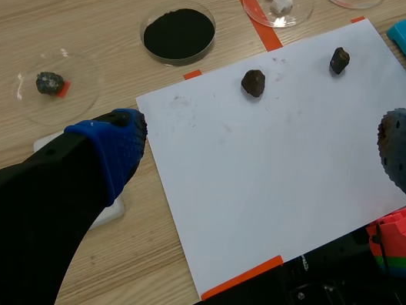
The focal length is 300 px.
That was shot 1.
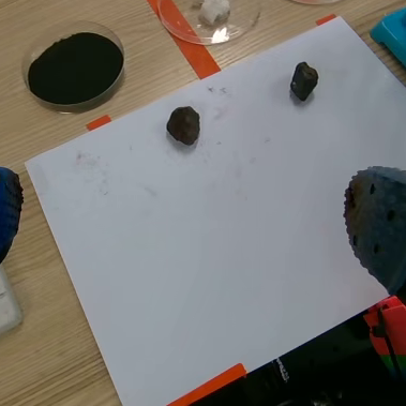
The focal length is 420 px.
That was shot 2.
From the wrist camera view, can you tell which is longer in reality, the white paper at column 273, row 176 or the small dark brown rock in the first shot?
white paper

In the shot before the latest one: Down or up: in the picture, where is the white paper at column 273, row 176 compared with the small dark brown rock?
down

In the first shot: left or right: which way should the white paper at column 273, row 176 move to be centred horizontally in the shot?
left

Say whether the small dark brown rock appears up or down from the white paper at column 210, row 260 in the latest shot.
up

